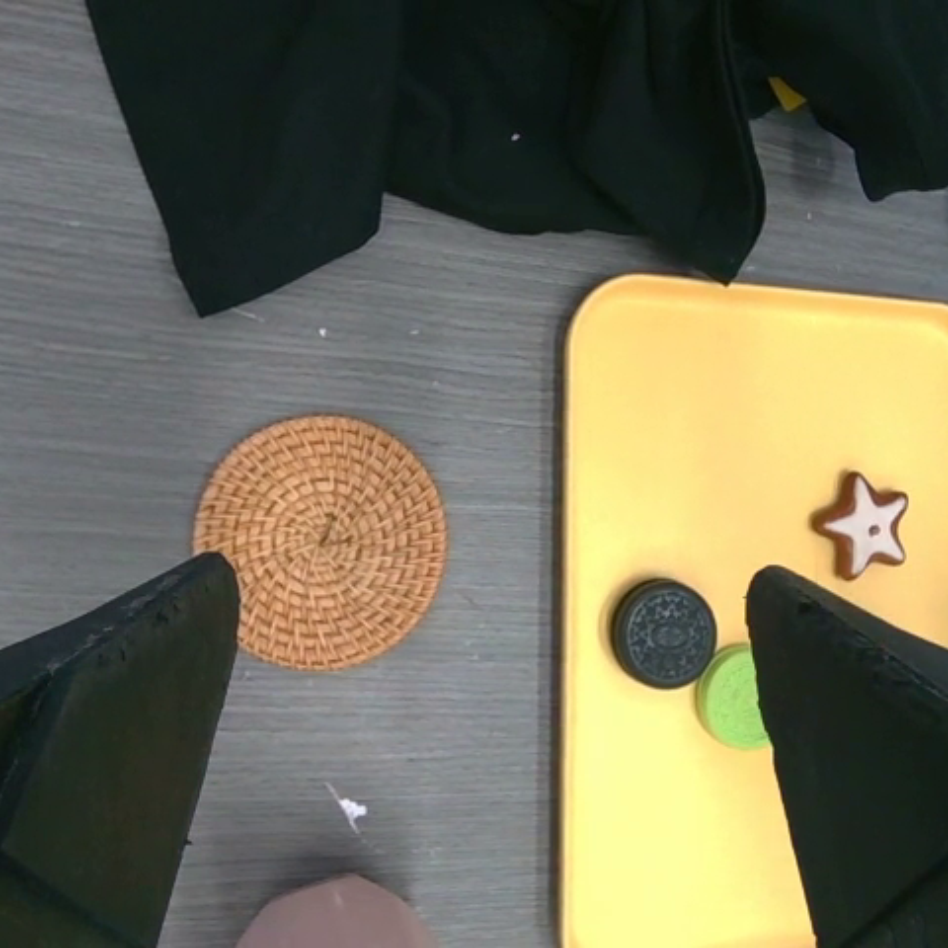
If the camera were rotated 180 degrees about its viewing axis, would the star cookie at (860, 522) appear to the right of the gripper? no
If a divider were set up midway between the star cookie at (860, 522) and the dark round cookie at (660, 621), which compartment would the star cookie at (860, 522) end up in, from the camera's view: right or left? right
